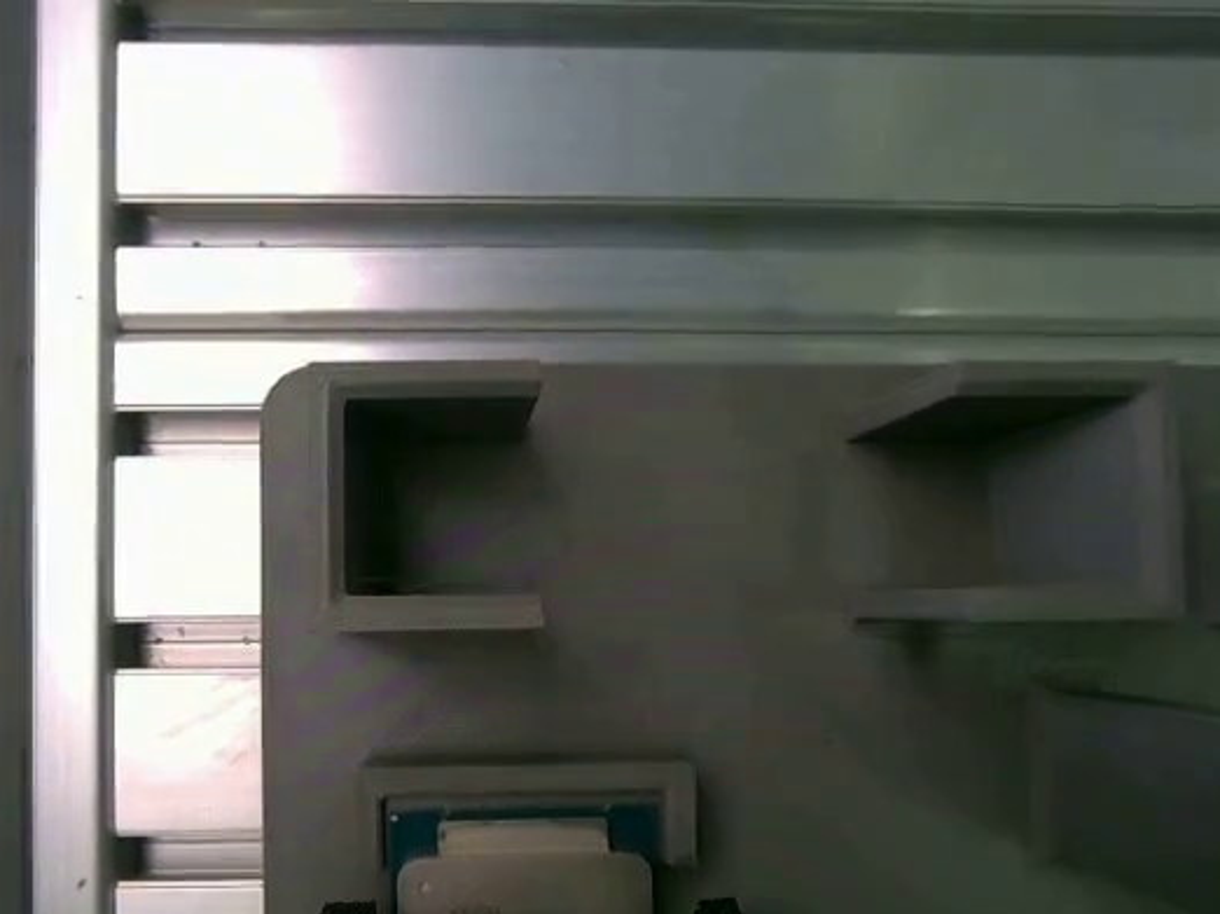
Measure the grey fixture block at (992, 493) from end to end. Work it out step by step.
Real span: about 4.7 cm
Endpoints: (875, 493), (1179, 493)
Span in the image = 1179 - 875 = 304 px
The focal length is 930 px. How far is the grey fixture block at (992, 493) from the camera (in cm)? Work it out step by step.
Depth = focal length * real span / span in the image = 930 * 4.7 / 304 = 14.4 cm
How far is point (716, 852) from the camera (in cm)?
16.9
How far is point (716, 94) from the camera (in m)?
0.179
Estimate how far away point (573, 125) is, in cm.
17.8
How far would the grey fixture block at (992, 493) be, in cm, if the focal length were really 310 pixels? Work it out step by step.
Depth = focal length * real span / span in the image = 310 * 4.7 / 304 = 4.8 cm
